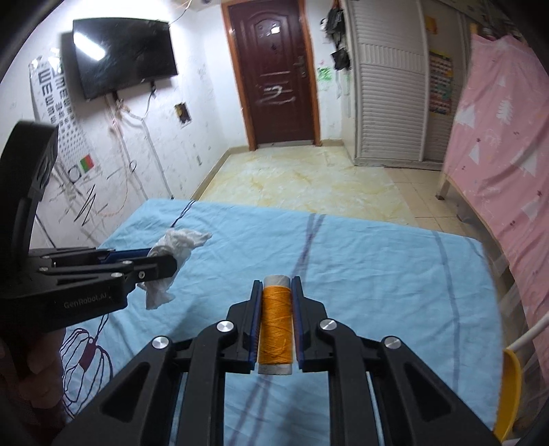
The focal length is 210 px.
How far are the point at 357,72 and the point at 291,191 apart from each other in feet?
4.022

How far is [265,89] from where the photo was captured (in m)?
2.014

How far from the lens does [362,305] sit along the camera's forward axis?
0.564ft

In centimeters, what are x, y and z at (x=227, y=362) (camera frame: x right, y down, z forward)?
(-1.7, 4.5, 6.3)

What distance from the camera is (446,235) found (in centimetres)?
20.6

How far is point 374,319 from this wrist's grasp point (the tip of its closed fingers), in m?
0.098

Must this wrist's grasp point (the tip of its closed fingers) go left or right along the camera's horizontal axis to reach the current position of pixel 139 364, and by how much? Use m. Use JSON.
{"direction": "left", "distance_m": 0.046}

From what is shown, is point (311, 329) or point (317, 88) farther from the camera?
point (317, 88)

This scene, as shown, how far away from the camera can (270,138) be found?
2.441 meters

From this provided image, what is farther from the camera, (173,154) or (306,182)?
(306,182)

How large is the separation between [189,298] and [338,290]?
150mm

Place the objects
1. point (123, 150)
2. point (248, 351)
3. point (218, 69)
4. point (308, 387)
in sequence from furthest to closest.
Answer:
point (218, 69), point (123, 150), point (308, 387), point (248, 351)

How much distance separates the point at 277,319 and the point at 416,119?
2.228 m

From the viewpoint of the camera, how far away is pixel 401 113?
1457 millimetres

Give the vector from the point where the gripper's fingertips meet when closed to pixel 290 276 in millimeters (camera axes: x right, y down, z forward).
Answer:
(13, 5, 78)

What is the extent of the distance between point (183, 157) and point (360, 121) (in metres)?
1.589

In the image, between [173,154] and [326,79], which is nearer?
[173,154]

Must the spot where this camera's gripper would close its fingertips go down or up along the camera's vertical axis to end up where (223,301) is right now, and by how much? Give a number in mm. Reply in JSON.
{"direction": "down", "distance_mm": 29}

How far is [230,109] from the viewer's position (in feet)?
7.118

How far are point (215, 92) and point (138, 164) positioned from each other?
156.2 centimetres

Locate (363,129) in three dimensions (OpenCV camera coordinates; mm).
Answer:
(813, -967, 1656)

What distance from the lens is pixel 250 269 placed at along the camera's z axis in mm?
220

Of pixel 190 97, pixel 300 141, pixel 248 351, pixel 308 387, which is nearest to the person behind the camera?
pixel 248 351

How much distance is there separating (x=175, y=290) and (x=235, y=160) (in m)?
2.370

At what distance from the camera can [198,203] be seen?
0.327m

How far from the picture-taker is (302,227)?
256 millimetres

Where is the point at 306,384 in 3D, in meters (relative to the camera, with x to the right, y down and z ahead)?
(0.023, 0.114, 0.129)
